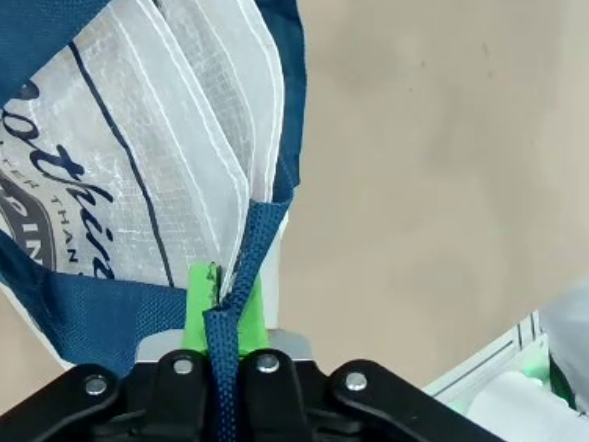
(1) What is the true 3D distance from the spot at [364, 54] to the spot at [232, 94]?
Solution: 13.5 in
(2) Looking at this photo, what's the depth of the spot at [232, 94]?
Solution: 4.9 in
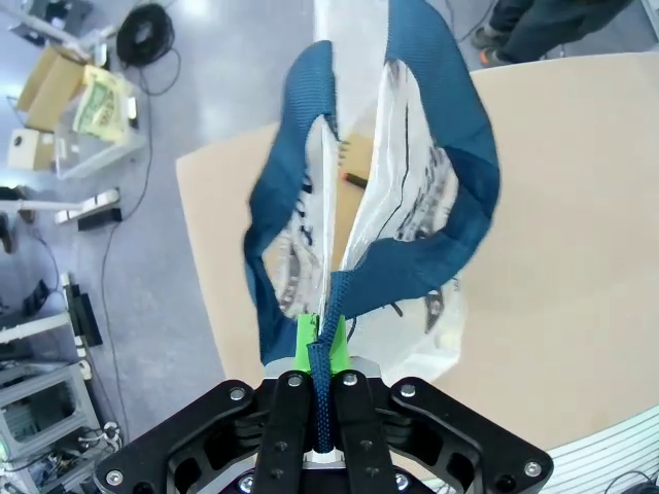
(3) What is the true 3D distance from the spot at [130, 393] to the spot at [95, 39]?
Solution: 75.2 in
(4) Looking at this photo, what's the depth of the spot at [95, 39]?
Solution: 58.1 in
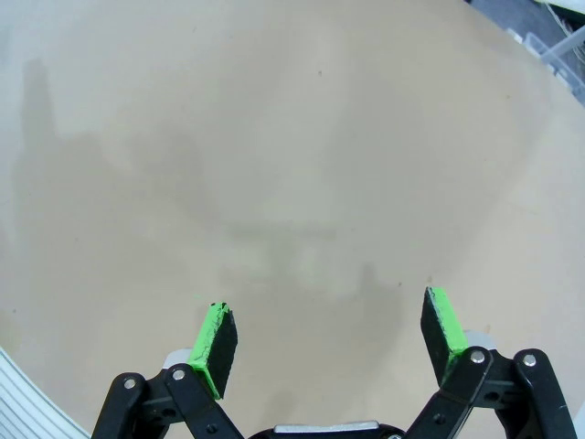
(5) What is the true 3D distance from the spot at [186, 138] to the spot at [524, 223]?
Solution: 12.1 in
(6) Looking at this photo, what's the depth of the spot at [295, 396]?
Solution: 9.1 in
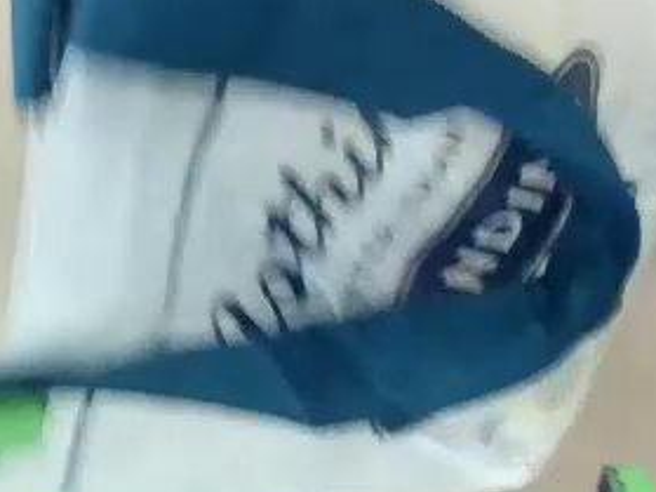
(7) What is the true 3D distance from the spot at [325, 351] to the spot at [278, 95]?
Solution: 3.4 in
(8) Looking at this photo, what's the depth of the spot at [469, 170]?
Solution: 8.9 in
